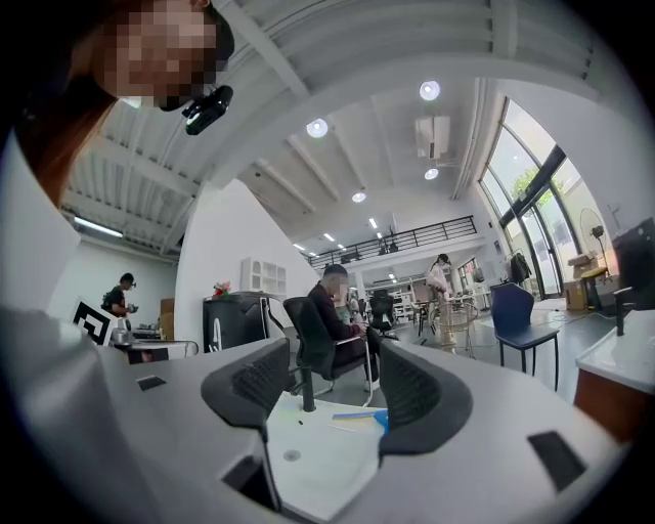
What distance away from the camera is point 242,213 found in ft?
9.289

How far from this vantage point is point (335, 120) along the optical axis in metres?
3.901

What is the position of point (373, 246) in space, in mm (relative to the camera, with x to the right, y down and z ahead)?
(1941, -773, 6856)

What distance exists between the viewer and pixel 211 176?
1.482m

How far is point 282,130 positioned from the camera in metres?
1.137

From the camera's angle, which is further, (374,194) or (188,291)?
(374,194)

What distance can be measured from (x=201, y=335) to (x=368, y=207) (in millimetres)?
7266

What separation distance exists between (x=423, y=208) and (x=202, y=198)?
734.6cm

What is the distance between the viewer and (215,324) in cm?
92.6

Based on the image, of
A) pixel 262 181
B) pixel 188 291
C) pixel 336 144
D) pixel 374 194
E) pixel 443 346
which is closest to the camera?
pixel 188 291

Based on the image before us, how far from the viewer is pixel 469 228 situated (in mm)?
4974

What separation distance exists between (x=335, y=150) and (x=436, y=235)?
523.2cm

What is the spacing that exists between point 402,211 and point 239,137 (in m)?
6.624

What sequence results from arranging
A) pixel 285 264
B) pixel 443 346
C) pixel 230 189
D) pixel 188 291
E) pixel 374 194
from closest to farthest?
pixel 188 291
pixel 443 346
pixel 230 189
pixel 285 264
pixel 374 194

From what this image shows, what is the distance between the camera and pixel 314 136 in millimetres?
3479

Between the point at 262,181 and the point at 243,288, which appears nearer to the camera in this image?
the point at 243,288

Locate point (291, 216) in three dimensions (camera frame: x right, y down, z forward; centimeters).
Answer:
(-213.1, -256.7, 818.9)

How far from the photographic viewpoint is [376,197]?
6754 millimetres

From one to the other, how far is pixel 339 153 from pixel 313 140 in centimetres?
109.0

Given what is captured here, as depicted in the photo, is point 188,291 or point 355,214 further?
point 355,214

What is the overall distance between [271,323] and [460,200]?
8080mm

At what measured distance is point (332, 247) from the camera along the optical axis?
25.242ft

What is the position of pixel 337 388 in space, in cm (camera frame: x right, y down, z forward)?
(7.7, 135.3, 141.3)
